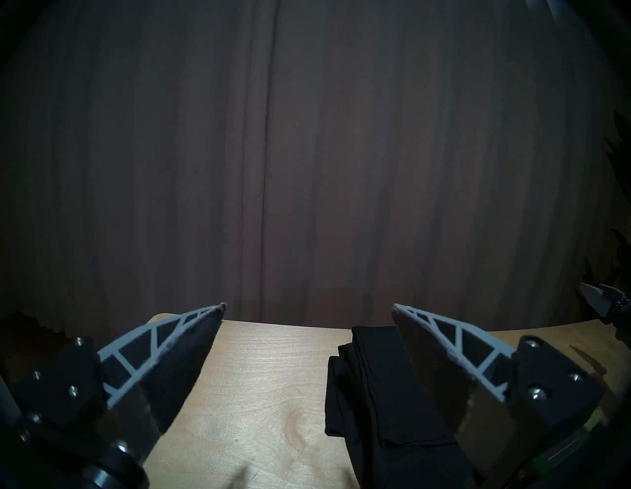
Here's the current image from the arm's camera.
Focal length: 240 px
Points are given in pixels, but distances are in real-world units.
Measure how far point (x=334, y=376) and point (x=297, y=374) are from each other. The distance from point (x=334, y=376) to point (x=297, y=374) is 5.0 centimeters.
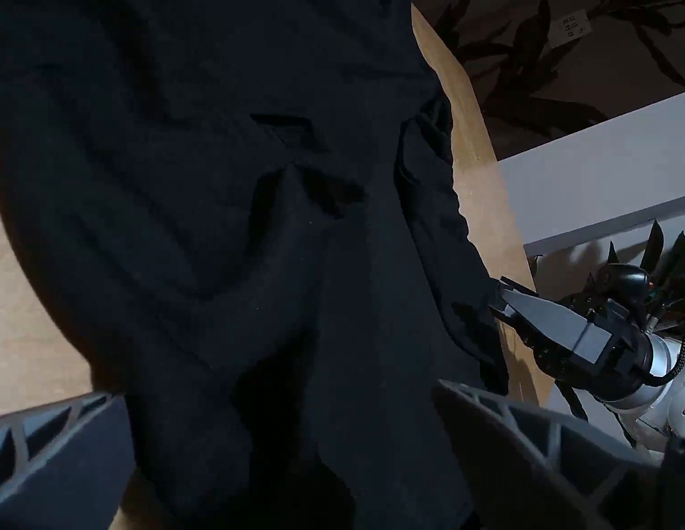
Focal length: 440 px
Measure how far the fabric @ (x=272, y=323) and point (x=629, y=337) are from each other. The distance from the fabric @ (x=272, y=323) to point (x=629, y=337) is 32.2 centimeters.
